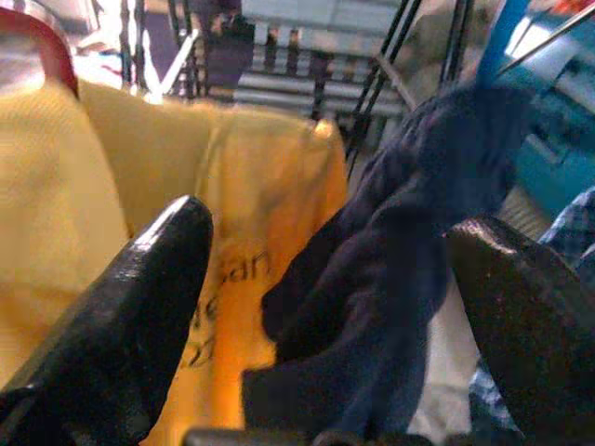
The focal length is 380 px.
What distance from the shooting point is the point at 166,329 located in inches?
2.91

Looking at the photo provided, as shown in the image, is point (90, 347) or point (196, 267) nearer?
point (90, 347)

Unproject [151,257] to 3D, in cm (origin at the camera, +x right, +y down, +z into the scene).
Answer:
(-2.8, 0.7, 7.2)

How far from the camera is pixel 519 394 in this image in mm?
75

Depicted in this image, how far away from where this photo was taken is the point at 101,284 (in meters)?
0.066

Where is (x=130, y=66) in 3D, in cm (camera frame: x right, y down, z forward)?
(-30.5, -28.1, 69.6)

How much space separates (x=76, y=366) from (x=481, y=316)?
0.081m

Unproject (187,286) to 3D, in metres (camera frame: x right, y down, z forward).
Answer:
(-0.024, 0.015, 0.085)

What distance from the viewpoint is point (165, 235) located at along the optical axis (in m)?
0.080

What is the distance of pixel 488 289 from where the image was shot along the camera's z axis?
0.275 feet

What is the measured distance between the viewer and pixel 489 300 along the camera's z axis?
0.083 meters

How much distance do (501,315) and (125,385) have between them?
7.3 cm

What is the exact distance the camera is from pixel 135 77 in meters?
0.703

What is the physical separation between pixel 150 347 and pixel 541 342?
7.0cm

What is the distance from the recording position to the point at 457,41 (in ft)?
2.401

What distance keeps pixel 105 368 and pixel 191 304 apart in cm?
3.0

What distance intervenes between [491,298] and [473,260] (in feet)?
0.035

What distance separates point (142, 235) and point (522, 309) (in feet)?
0.253

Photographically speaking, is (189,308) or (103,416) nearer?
(103,416)

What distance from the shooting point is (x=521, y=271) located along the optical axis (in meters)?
0.073
